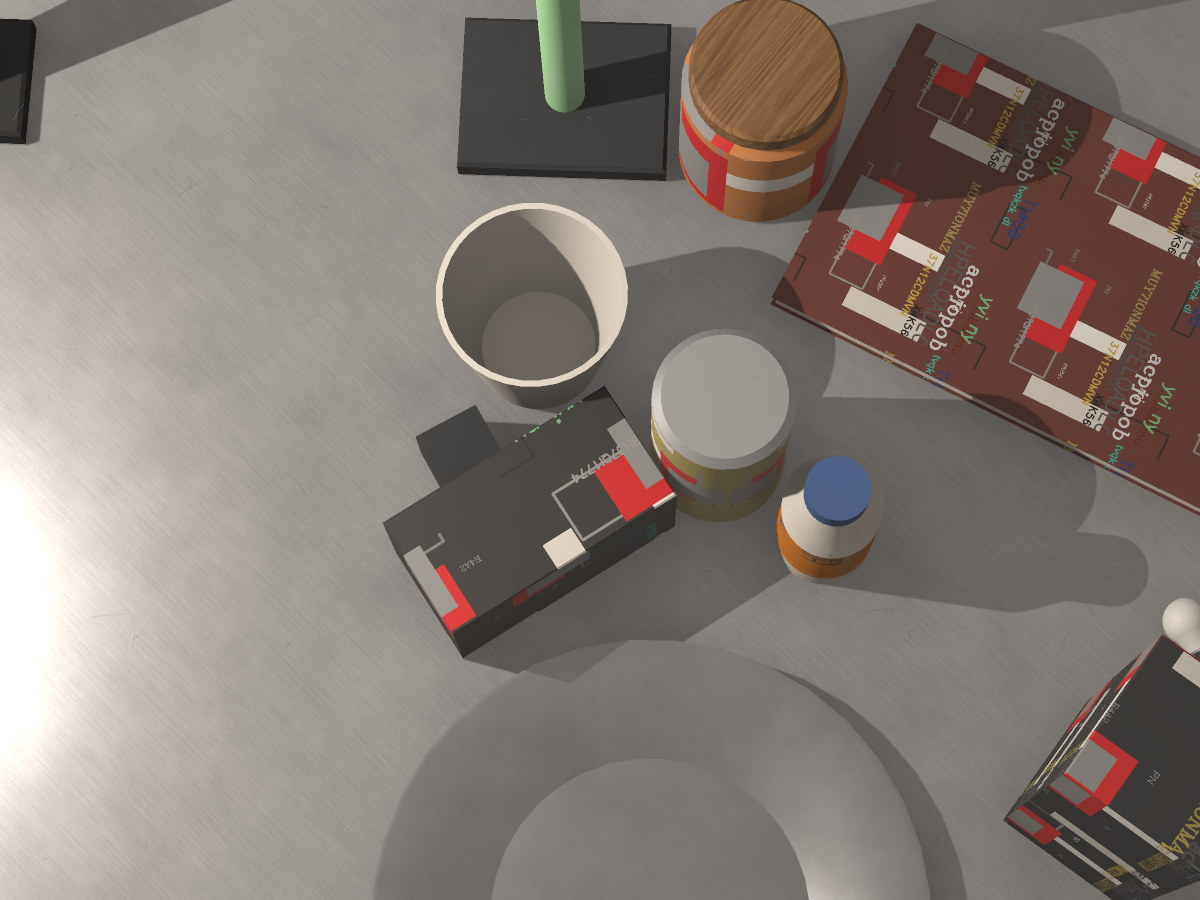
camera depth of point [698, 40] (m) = 1.25
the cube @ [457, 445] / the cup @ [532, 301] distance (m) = 0.09
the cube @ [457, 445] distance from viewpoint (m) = 1.29
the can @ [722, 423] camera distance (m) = 1.20
